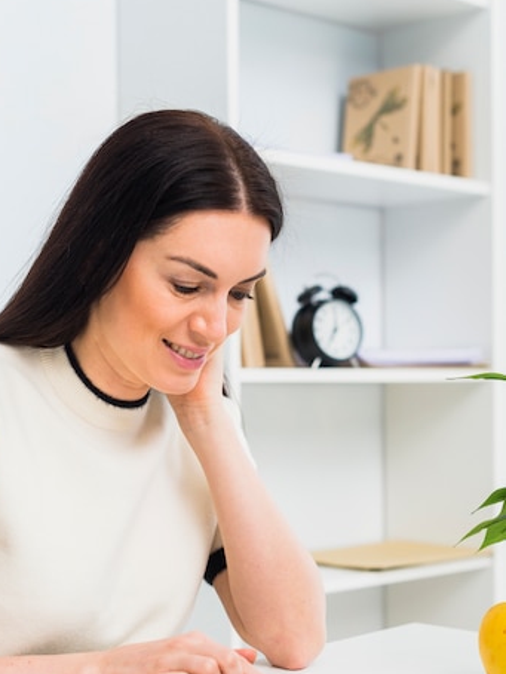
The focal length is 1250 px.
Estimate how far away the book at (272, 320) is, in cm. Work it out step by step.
Edges: (267, 273), (288, 367)
Actual size ≈ 20.6 cm
Size in pixels = sqrt((288 - 267)^2 + (367 - 273)^2) = 96 px
Distance = focal length * actual size / size in pixels = 1250 * 20.6 / 96 = 268.2 cm
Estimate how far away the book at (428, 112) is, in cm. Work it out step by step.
Edges: (429, 65), (429, 172)
Actual size ≈ 25.1 cm
Size in pixels = 172 - 65 = 107 px
Distance = focal length * actual size / size in pixels = 1250 * 25.1 / 107 = 293.2 cm
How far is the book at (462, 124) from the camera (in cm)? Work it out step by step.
Edges: (462, 71), (462, 177)
Actual size ≈ 25.3 cm
Size in pixels = 177 - 71 = 106 px
Distance = focal length * actual size / size in pixels = 1250 * 25.3 / 106 = 298.3 cm
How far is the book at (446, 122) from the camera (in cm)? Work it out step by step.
Edges: (446, 70), (446, 175)
Actual size ≈ 25.1 cm
Size in pixels = 175 - 70 = 105 px
Distance = focal length * actual size / size in pixels = 1250 * 25.1 / 105 = 298.8 cm
